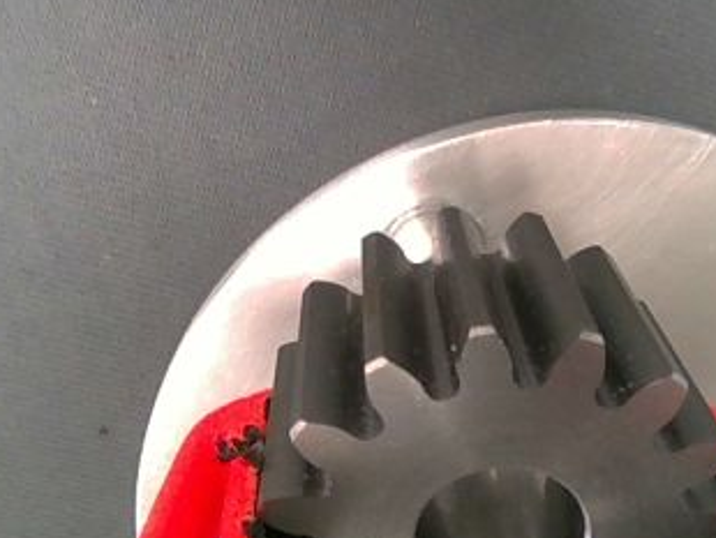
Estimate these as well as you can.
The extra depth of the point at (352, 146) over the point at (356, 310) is 4 centimetres.
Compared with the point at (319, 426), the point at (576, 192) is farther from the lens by 6 centimetres.
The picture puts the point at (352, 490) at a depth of 8 centimetres.
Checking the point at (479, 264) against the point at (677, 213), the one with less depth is the point at (479, 264).
